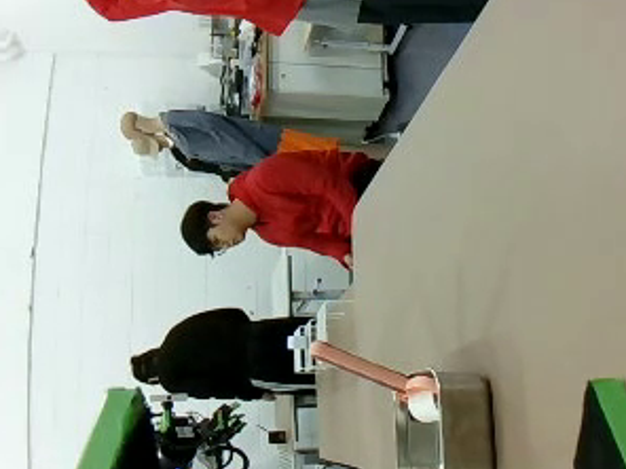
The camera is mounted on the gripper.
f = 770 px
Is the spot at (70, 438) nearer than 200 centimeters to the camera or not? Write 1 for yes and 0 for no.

0

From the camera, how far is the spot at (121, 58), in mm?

About 5399 millimeters

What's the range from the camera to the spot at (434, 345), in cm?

About 89.5 centimeters

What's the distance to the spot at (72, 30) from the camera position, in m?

About 5.108 meters

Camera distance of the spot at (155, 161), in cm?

About 524.2 centimeters

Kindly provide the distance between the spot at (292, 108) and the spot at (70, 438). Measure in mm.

About 2539 millimeters

